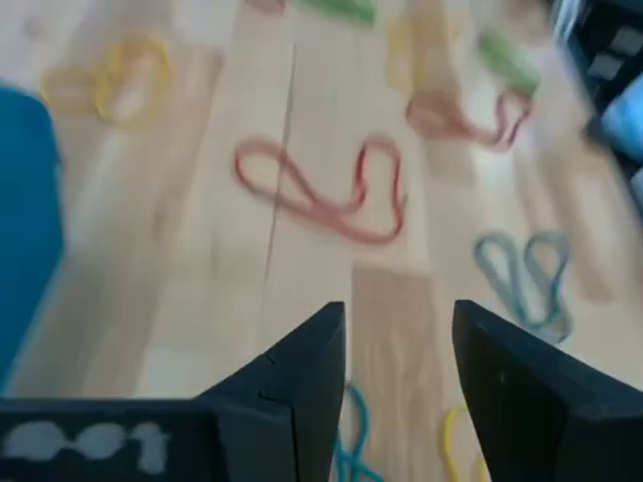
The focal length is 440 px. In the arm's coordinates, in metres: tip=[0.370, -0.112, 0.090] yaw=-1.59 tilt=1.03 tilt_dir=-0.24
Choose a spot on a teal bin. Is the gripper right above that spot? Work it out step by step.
Teal bin: at (20, 221)
Where the gripper would land: (312, 419)
Error right in the image ≈ -0.112 m
Error up in the image ≈ 0.039 m
Image right, in the arm's axes = (cos(yaw), sin(yaw)) = (cos(-1.59), sin(-1.59)) = (-0.019, -1.000)
Image up, in the arm's axes = (-sin(yaw), cos(yaw)) = (1.000, -0.019)
Move = error right × image right + error up × image up = -0.112 × (-0.019, -1.000) + 0.039 × (1.000, -0.019) = (0.041, 0.111) m
New position = tip + move = (0.370, -0.112) + (0.041, 0.111) = (0.411, -0.001) m
Length of the move = √(0.041² + 0.111²) = 0.118 m
Lined up (within 0.02 m)? 0.118 ≥ 0.02, so no
